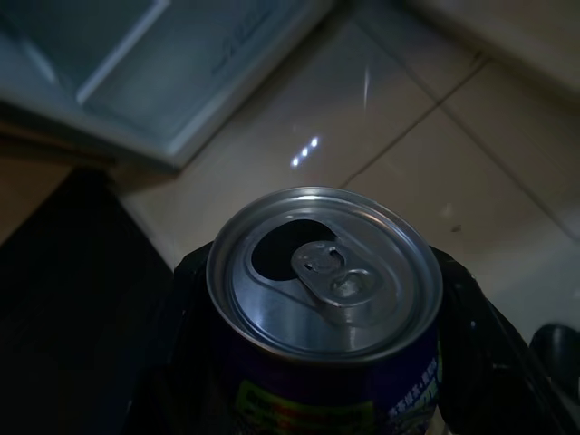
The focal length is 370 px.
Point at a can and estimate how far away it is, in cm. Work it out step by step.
Position in the image: (324, 285)
Endpoints: (217, 311), (438, 311)
Apparent size = 438 − 217 = 221 px
Real size ≈ 4.1 cm
Distance from the camera = focal length × real size / apparent size = 370 × 4.1 / 221 = 6.9 cm
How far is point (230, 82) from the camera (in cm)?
62.6
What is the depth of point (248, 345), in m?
0.064
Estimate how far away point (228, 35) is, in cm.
54.5
